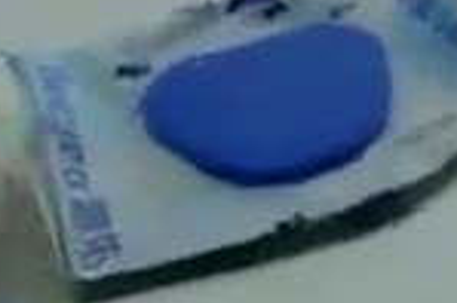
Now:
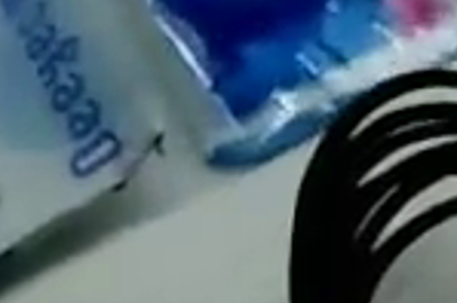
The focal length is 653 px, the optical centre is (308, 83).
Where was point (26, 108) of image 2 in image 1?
[455, 68]
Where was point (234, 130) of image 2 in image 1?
out of view
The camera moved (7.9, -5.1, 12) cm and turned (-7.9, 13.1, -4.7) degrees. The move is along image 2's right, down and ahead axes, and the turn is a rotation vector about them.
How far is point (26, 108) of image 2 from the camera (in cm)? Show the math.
Same point in image 1: (455, 68)
Lens distortion: too large to triangulate
Estimated depth: about 17.2 cm
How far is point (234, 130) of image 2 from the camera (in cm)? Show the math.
Same point in image 1: out of view, so can't triangulate
Estimated depth: about 19.6 cm
